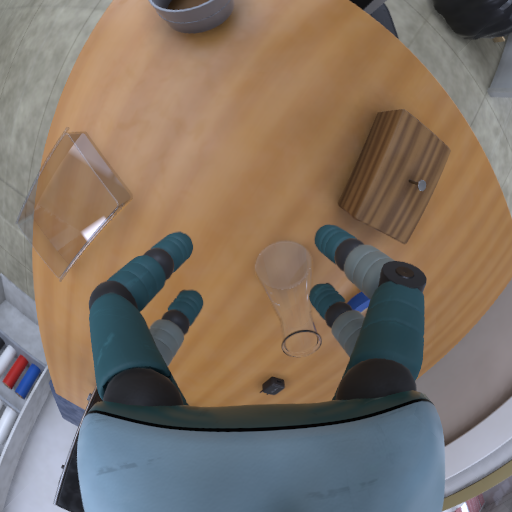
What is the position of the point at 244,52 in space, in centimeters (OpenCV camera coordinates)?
(-1.3, -23.5, 19.8)

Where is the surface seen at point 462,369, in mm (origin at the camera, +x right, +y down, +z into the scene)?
(667, 367, 482)

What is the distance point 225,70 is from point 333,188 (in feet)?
0.649

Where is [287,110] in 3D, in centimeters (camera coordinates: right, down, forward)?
(3.7, -16.9, 23.4)

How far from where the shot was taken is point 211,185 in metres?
0.275

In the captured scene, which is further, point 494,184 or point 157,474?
point 494,184

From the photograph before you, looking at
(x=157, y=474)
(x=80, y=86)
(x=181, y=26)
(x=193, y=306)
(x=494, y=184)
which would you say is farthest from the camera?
(x=494, y=184)

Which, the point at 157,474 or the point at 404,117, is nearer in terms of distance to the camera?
the point at 157,474

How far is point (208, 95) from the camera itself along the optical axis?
22.3 cm

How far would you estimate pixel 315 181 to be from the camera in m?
0.275

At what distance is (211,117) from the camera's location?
0.775ft

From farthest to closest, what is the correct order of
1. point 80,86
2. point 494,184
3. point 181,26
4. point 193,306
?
point 494,184, point 80,86, point 181,26, point 193,306

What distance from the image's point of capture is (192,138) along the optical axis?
247 millimetres

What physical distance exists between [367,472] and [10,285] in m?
2.530

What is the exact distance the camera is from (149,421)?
0.029 metres

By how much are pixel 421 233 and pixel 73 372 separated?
0.926 meters

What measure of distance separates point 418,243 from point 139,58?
48.3 centimetres

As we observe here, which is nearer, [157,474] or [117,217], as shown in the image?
[157,474]

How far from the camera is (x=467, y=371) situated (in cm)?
46.1

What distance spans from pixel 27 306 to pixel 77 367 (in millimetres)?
1773

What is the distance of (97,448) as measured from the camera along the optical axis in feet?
0.073

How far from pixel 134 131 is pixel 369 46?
319 mm

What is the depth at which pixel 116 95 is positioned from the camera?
21.1 cm
